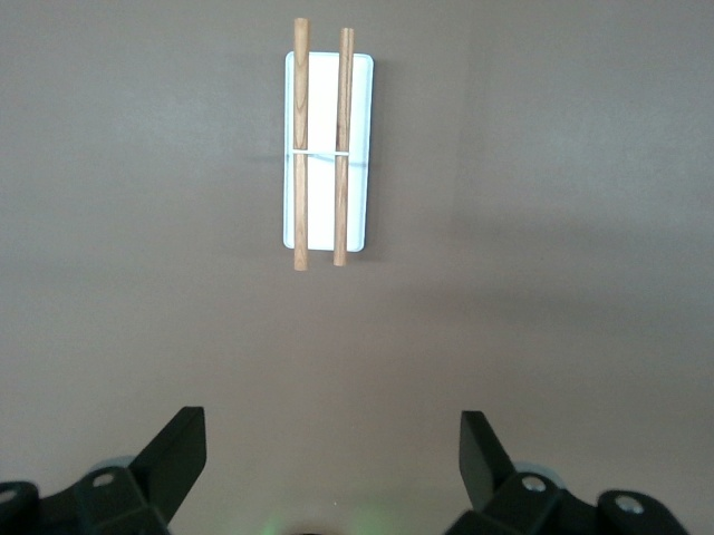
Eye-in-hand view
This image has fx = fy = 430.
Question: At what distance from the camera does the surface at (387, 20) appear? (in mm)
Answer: About 513 millimeters from the camera.

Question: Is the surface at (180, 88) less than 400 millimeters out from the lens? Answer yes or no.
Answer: no

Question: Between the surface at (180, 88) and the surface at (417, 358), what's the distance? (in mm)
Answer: Close to 470 millimeters.

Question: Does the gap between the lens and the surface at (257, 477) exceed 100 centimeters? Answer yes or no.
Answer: no

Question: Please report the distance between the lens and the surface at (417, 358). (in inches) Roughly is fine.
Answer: About 24 inches.

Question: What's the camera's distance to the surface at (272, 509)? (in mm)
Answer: Depth: 666 millimeters.

